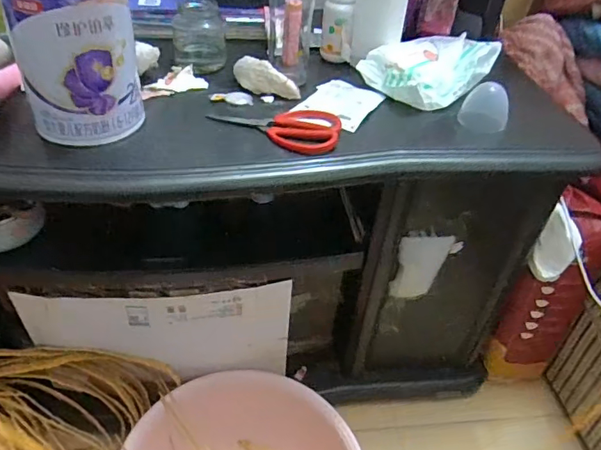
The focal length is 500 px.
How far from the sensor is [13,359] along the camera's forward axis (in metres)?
0.730

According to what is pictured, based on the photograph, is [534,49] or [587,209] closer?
[587,209]

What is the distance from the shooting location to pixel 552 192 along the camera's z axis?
2.291 feet

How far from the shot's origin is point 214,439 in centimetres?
84.4

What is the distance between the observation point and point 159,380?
791mm

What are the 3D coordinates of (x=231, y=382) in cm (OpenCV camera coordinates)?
(-11.8, 26.8, 84.2)

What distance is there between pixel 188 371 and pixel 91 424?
0.166m

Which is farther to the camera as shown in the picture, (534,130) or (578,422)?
(578,422)

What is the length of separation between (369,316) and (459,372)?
0.239 meters

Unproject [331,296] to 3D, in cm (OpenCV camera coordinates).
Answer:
(5.0, 11.9, 82.9)

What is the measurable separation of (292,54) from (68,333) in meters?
0.530

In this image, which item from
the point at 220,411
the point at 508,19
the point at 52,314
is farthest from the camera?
the point at 508,19

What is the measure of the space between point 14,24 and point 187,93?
223mm

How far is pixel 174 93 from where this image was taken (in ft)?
2.153

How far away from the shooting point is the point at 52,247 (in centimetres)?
71.6

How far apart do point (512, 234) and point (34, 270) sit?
2.327ft

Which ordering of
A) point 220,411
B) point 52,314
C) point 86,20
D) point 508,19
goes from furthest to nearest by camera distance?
point 508,19
point 220,411
point 52,314
point 86,20

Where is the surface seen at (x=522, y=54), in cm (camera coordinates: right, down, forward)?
(37.6, -28.9, 86.6)

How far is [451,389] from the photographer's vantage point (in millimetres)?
927

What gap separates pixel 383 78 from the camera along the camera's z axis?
2.253ft

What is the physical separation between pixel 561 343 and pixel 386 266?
42.6 centimetres

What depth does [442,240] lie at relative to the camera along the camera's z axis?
730 mm

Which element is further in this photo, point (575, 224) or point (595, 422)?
point (595, 422)
